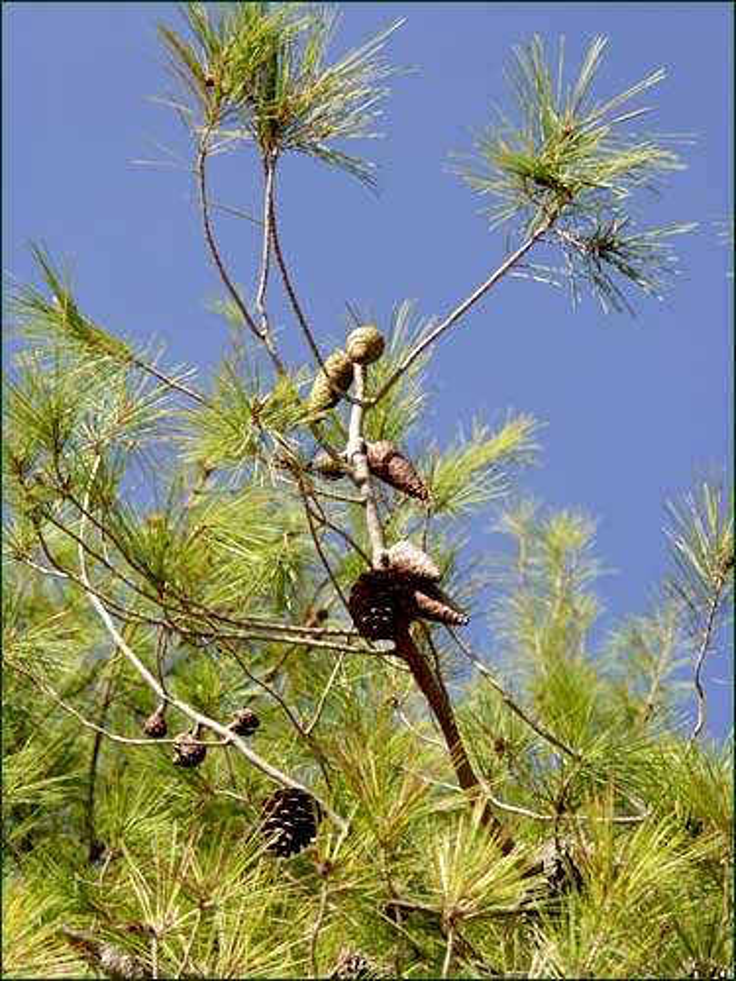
Please give distance of the bare branch @ [460, 310] from the woody stem @ [450, 732]. Tell me briefly.
Looks like 35 centimetres.
Guess how far the woody stem @ [450, 732] is from the lens. Tell me briefly.
The woody stem @ [450, 732] sits about 208 centimetres away.
